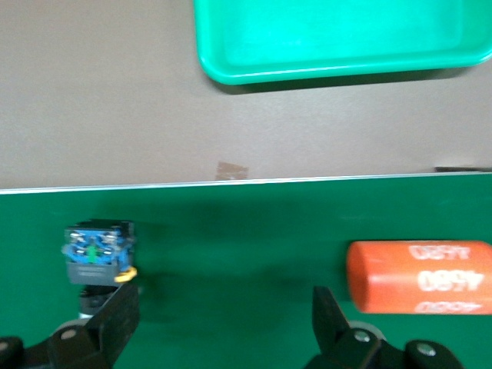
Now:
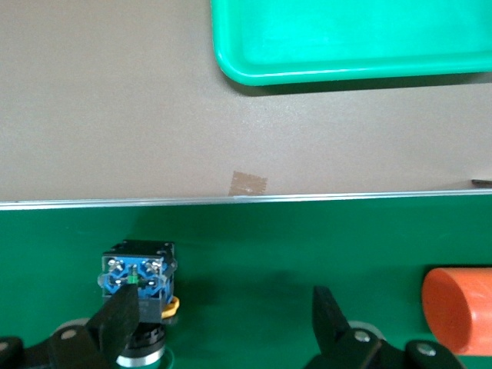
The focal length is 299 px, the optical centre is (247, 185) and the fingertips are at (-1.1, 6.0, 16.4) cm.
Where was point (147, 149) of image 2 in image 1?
[142, 143]
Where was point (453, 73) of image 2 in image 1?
[412, 70]
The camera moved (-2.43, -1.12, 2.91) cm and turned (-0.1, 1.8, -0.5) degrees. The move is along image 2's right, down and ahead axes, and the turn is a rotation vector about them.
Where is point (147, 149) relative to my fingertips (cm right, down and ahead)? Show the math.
Match in image 1: (142, 143)
Lens distortion: small
Corrected for the turn = (142, 143) rotated by (0.1, -1.8, 0.5) degrees = (132, 141)
Shift in x = 132 - 147 = -15 px
Pixels from centre = 132 - 247 = -115 px
Depth = (focal length × move right - pixels from centre × move ahead) / shift = (299 × (-2.43) - (-115) × 2.91) / (-15) = (-726.57 - (-334.65)) / (-15) = -391.92 / (-15) = 26.1 cm
Right of the camera = (x - centre x) × depth / focal length = (147 - 247) × 26.1 / 299 = -8.7 cm
Down from the camera = (y - centre y) × depth / focal length = (149 - 185) × 26.1 / 299 = -3.1 cm
From the fingertips = (right, down, depth) - fingertips = (-8.7, -3.1, 26.1) - (-1.1, 6.0, 16.4) = (-7.6, -9.1, 9.7) cm
Between the fingers? no
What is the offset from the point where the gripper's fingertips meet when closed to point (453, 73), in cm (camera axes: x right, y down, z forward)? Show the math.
Match in image 1: (412, 70)
Lens distortion: small
Corrected for the turn = (412, 70) rotated by (0.1, -1.8, 0.5) degrees = (401, 73)
Shift in x = 401 - 453 = -52 px
Pixels from centre = 401 - 247 = 154 px
Depth = (focal length × move right - pixels from centre × move ahead) / shift = (299 × (-2.43) - 154 × 2.91) / (-52) = (-726.57 - 448.14) / (-52) = -1174.71 / (-52) = 22.6 cm
Right of the camera ≈ 15.8 cm
Down from the camera ≈ -8.7 cm
From the fingertips = (right, down, depth) - fingertips = (15.8, -8.7, 22.6) - (-1.1, 6.0, 16.4) = (16.9, -14.7, 6.2) cm
Between the fingers? no
